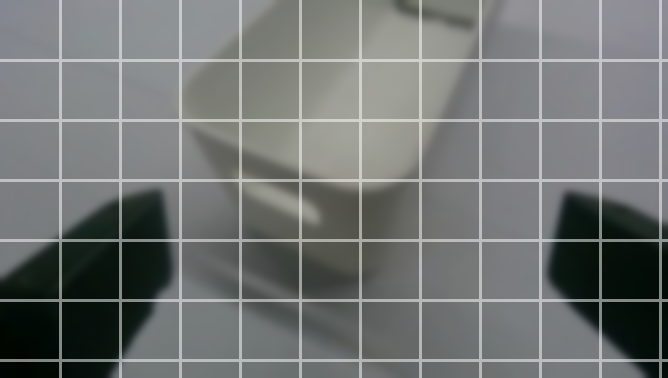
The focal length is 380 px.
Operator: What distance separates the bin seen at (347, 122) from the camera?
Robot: The picture puts the bin seen at (347, 122) at a depth of 26 cm.
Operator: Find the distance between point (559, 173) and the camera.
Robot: Seen from the camera, point (559, 173) lies at a depth of 24 cm.
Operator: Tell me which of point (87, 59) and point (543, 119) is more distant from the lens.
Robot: Given point (87, 59) and point (543, 119), the farther one from the lens is point (87, 59).
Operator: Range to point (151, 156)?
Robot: Point (151, 156) has a depth from the camera of 26 cm.
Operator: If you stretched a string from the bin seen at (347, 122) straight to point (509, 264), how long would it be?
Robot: The straight-line distance between the bin seen at (347, 122) and point (509, 264) is 13 cm.
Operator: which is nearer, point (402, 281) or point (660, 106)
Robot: Between point (402, 281) and point (660, 106), the one closer to the camera is point (402, 281).
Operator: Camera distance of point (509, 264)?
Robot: Point (509, 264) sits 21 cm from the camera.
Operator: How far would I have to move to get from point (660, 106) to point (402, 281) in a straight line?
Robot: The straight-line distance between point (660, 106) and point (402, 281) is 22 cm.
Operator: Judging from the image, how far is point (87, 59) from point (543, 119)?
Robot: The distance separating point (87, 59) and point (543, 119) is roughly 36 cm.
